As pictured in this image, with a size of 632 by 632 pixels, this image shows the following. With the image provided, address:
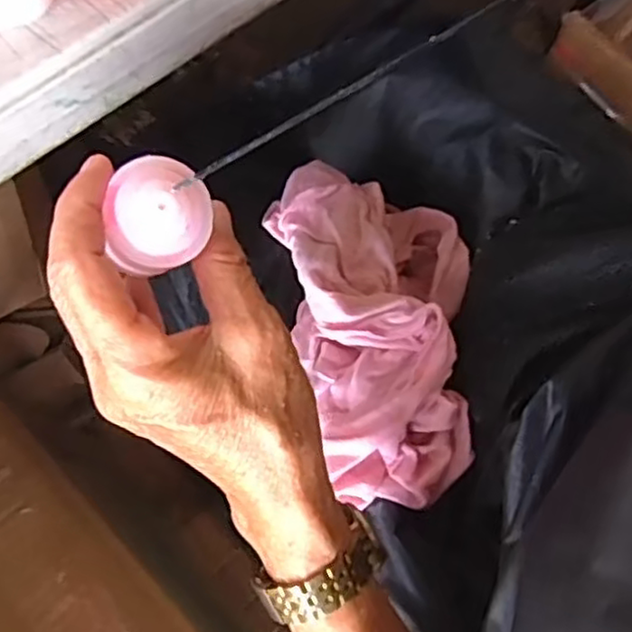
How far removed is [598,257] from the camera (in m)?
0.374

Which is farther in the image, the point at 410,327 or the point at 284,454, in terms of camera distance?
the point at 410,327

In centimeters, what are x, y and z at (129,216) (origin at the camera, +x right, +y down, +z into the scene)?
(-6.3, -3.3, 23.0)

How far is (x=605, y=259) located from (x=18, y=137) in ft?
0.946

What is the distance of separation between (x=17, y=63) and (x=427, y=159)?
0.285 meters

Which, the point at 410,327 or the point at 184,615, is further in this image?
the point at 184,615

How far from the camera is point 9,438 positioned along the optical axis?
0.459 meters

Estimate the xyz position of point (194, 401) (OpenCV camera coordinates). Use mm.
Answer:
(-41, 28, 227)

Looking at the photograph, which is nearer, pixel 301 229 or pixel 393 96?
pixel 301 229

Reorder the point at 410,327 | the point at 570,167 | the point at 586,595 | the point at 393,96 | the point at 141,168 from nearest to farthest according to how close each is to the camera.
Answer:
the point at 586,595
the point at 141,168
the point at 410,327
the point at 570,167
the point at 393,96

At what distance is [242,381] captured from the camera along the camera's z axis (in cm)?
23.4

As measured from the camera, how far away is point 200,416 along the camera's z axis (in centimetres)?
22.8

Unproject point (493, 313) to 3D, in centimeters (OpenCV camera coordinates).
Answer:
(9.6, -0.1, 40.3)

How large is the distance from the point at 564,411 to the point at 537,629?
0.106 m

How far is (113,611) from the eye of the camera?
1.411ft

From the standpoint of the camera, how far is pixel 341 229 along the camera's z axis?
16.55 inches

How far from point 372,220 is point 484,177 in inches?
3.20

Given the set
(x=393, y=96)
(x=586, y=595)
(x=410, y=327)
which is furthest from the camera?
(x=393, y=96)

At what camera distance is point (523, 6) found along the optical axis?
1.156 metres

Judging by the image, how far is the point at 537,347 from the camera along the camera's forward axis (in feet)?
1.180

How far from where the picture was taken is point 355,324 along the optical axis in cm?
38.8

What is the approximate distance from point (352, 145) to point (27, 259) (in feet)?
0.918

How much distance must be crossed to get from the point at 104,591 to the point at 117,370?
27.6 cm
